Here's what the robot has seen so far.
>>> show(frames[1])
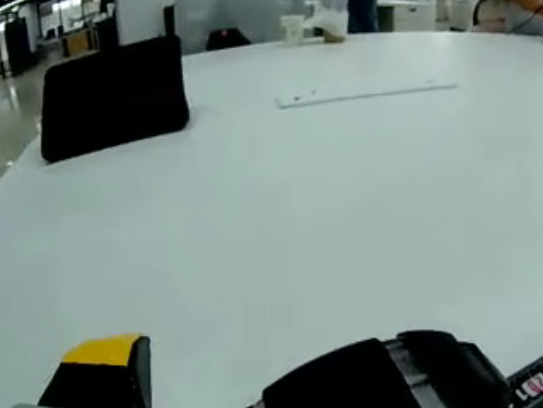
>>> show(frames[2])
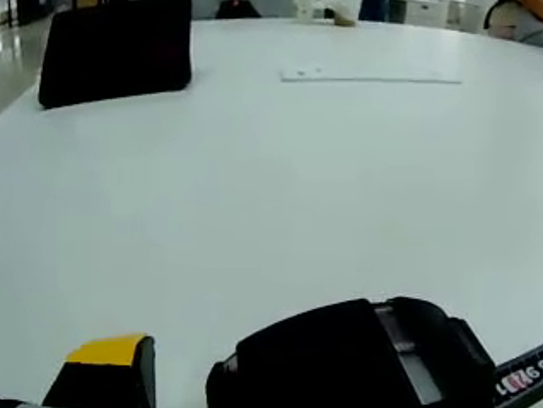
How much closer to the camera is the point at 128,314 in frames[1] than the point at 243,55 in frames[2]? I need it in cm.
38.7 centimeters

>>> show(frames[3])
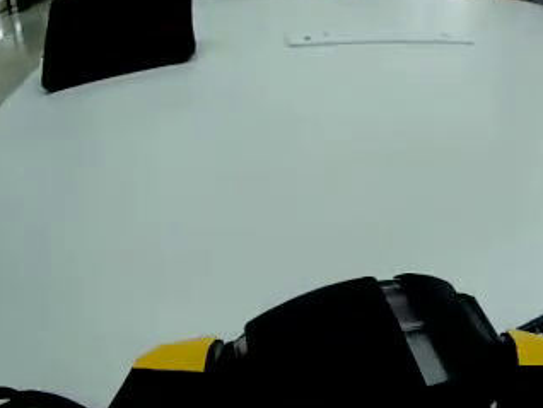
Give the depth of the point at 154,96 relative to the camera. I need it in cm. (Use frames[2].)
About 45.3 centimeters

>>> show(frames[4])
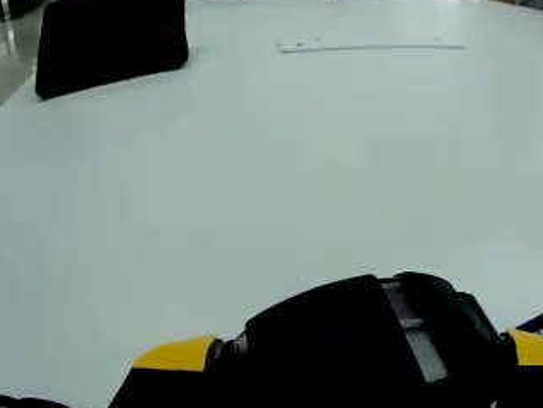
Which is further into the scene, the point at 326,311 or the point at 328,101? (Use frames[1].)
The point at 328,101

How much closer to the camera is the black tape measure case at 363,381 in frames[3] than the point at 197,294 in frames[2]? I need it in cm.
13.5 centimeters

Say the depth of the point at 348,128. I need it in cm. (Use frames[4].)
About 31.1 centimeters

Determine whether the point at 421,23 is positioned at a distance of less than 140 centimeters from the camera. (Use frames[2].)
No

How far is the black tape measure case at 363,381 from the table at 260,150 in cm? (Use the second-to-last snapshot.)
About 23.5 centimeters

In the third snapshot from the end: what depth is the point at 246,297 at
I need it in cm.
About 20.1 centimeters

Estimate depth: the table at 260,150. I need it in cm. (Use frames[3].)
About 28.7 centimeters

